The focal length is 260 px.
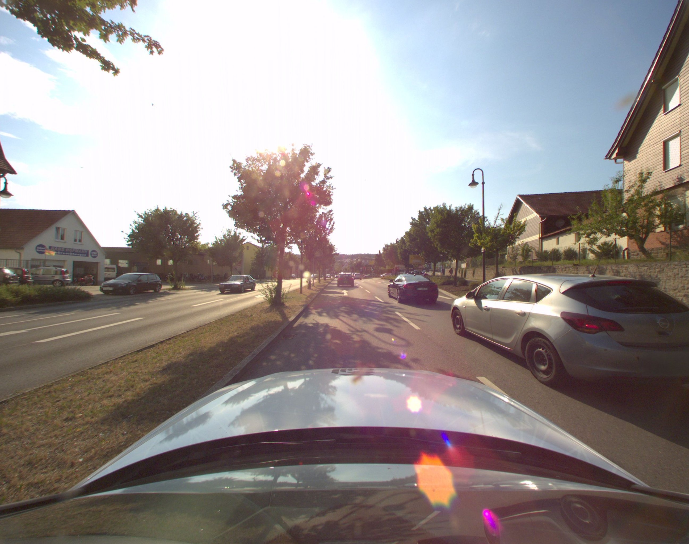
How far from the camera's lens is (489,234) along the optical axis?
12.1 meters

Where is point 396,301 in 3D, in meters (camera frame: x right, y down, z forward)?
(2.37, 1.57, 13.00)

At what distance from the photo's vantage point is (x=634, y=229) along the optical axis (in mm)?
12874

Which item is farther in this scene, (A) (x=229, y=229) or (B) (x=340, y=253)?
(B) (x=340, y=253)

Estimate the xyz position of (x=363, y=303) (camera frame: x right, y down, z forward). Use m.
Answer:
(0.68, 1.58, 12.59)

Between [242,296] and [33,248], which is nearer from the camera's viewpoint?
[242,296]

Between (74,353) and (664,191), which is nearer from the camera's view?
(74,353)

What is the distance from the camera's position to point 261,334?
5.86 metres

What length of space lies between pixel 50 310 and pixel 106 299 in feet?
15.5

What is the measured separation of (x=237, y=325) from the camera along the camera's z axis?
22.6ft

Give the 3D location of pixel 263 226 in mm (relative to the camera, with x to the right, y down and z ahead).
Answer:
(-3339, -1677, 10060)

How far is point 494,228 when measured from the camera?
11782 millimetres

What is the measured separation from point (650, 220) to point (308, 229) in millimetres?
16172

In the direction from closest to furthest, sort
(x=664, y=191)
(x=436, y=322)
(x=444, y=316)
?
1. (x=436, y=322)
2. (x=444, y=316)
3. (x=664, y=191)

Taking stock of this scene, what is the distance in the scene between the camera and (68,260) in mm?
26820

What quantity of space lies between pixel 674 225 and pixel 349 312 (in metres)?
17.4

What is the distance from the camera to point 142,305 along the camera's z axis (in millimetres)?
12517

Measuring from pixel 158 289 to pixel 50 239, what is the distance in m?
15.4

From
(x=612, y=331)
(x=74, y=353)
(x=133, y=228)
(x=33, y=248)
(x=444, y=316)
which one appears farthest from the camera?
(x=33, y=248)

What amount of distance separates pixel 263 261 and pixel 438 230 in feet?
123

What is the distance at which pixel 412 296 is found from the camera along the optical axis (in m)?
11.3

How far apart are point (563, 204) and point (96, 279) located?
54312mm

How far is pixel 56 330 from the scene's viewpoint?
282 inches
